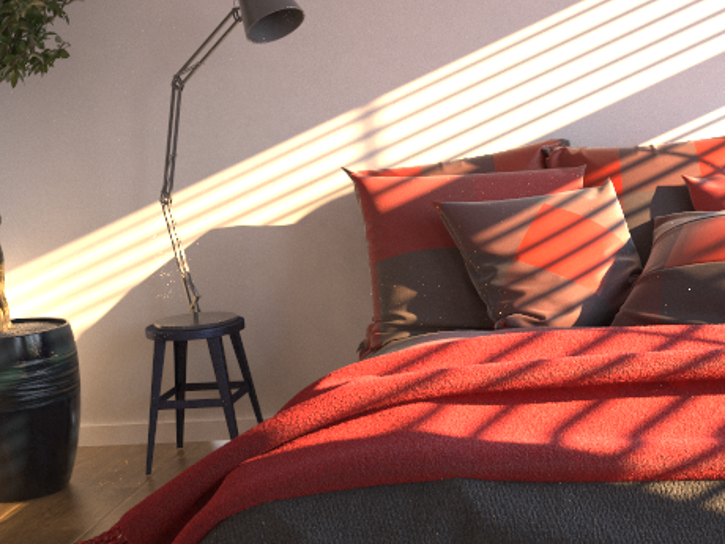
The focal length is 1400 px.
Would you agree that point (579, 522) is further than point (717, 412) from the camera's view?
No

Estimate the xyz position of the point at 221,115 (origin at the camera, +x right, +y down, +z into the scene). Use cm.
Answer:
(-49, -55, 504)

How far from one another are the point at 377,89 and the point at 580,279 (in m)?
1.27

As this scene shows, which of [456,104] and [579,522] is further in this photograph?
[456,104]

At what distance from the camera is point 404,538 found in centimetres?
270

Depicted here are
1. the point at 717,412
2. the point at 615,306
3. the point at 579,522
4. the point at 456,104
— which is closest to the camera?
the point at 579,522

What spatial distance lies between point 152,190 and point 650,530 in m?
2.93

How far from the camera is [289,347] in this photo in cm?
511

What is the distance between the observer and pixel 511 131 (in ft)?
15.9

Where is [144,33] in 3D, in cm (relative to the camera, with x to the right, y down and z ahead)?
(-76, -84, 505)

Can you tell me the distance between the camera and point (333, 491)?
9.26 feet

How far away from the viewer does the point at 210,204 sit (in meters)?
5.09

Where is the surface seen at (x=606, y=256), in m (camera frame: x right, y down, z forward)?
(0.72, -0.05, 4.08)

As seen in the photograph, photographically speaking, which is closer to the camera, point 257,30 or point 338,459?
point 338,459

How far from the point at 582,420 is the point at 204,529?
81cm

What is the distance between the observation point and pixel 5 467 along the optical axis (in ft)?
15.0

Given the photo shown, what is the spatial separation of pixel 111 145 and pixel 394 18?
3.69 feet

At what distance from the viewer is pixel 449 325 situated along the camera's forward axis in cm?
416

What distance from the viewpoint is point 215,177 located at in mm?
5075

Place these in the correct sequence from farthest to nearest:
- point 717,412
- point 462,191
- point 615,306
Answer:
1. point 462,191
2. point 615,306
3. point 717,412

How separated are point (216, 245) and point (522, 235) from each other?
1.42 metres

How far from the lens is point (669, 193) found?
4378 millimetres

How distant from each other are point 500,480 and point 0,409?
2.26m
